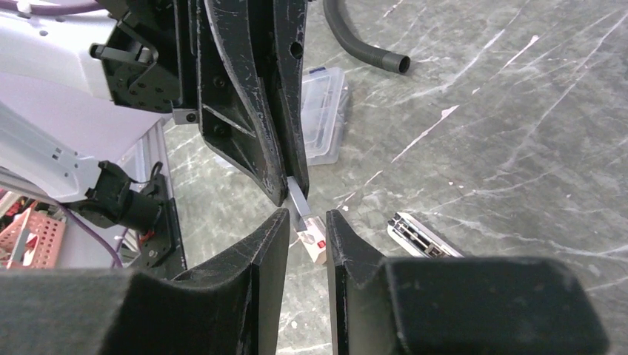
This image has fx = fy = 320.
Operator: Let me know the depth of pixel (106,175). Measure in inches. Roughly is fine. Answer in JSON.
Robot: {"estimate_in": 19}
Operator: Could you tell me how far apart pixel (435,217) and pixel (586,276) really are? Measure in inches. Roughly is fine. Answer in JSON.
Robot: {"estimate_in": 5}
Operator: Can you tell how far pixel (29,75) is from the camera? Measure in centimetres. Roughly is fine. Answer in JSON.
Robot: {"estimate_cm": 27}
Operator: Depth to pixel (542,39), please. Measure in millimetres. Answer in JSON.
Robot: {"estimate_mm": 349}
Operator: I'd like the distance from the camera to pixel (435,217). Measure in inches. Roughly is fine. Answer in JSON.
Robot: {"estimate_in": 13}
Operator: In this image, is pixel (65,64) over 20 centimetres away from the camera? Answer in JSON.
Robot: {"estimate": true}
